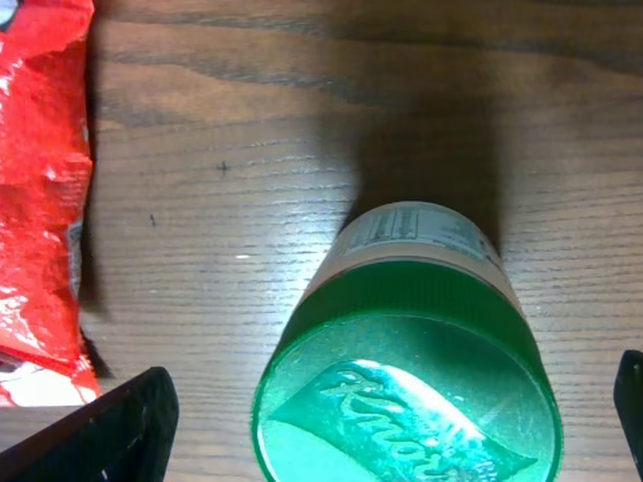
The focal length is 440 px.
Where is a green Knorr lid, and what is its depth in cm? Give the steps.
Position in the image: (406, 395)
Endpoints: (267, 370), (543, 370)
Apparent size = 543 − 267 = 276 px
True size ≈ 5.6 cm
Distance from the camera = focal length × true size / apparent size = 440 × 5.6 / 276 = 8.9 cm
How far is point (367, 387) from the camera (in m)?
0.09
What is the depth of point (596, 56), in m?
0.14
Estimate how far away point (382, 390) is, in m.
0.09
